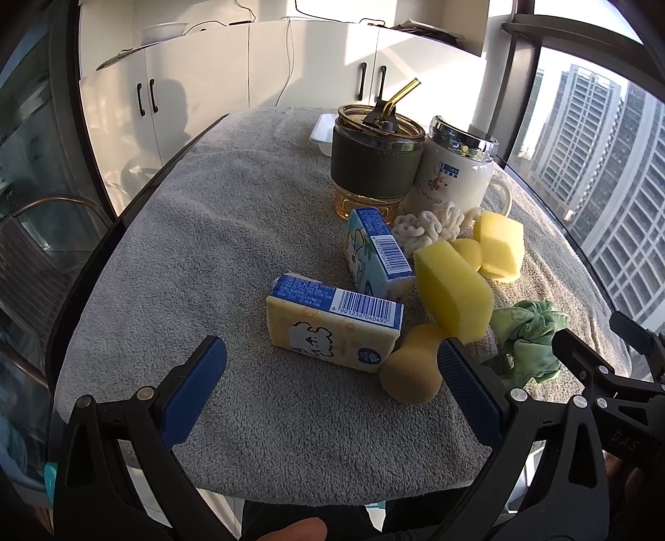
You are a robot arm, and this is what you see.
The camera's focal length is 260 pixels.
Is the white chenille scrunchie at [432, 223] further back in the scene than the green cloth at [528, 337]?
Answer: Yep.
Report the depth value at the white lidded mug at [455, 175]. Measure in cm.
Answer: Around 21.2 cm.
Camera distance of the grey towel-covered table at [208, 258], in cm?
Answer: Approximately 21.7 cm.
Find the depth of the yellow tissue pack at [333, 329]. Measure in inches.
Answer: 5.4 in from the camera.
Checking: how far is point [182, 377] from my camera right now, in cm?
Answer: It's about 7.2 cm away.
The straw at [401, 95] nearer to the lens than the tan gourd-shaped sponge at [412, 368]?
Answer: Nope.
